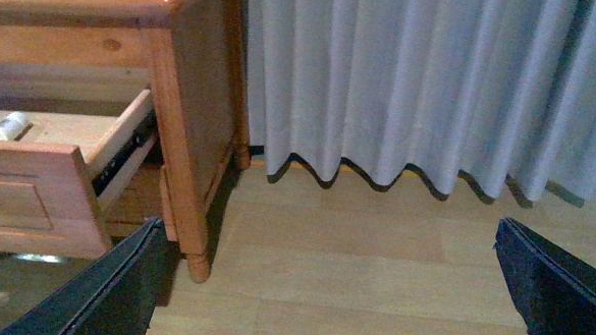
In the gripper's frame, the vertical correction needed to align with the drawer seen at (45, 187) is 0.149 meters down.
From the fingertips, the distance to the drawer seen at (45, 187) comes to 0.355 meters.
